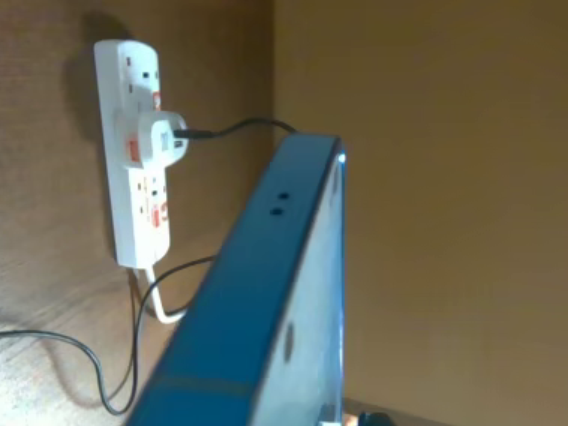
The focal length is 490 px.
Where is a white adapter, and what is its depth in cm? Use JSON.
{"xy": [143, 146], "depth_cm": 41.0}
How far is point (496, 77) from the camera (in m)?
0.686
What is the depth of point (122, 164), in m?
0.427
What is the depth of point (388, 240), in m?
0.819
